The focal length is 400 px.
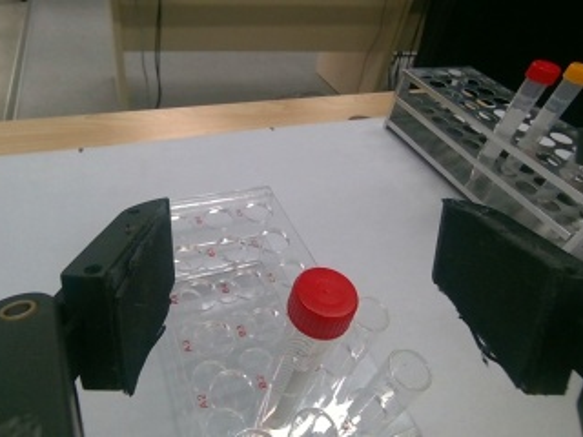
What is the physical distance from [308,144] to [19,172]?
277mm

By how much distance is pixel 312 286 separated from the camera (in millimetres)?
123

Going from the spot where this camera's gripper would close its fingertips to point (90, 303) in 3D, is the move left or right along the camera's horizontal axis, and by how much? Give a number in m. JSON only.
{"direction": "left", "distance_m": 0.036}

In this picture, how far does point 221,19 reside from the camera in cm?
140.4

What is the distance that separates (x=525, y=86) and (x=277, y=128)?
235mm

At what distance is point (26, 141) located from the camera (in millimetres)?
384

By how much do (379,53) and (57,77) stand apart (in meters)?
1.532

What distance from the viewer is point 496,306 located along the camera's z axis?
0.279ft

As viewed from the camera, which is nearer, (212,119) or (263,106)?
(212,119)

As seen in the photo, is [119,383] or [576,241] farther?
[576,241]

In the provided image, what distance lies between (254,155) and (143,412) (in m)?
0.259

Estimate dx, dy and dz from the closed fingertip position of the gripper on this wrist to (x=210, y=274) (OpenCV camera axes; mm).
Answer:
(-42, 25, 81)

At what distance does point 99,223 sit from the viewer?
29.4cm

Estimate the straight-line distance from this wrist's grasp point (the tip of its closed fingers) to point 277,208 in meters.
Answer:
0.125

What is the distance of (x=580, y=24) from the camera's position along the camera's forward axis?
98.7 cm

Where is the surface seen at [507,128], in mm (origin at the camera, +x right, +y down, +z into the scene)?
(187, -79, 356)

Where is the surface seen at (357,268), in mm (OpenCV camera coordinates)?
(50, 38, 308)

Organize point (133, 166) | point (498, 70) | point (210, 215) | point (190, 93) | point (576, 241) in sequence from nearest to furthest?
point (210, 215)
point (576, 241)
point (133, 166)
point (498, 70)
point (190, 93)

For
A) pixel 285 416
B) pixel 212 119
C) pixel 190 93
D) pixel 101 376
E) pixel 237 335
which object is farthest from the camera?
pixel 190 93

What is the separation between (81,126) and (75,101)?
5.102ft

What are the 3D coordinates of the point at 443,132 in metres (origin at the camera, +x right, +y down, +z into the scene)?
(0.152, -0.087, 0.408)

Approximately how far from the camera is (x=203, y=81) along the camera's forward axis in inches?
80.71

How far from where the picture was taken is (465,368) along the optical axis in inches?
10.23

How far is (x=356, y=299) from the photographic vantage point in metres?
0.124

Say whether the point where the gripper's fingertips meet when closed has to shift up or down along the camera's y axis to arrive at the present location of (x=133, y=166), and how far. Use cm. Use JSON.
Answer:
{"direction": "up", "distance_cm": 4.9}

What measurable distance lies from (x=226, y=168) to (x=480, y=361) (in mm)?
257

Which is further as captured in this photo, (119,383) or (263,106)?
(263,106)
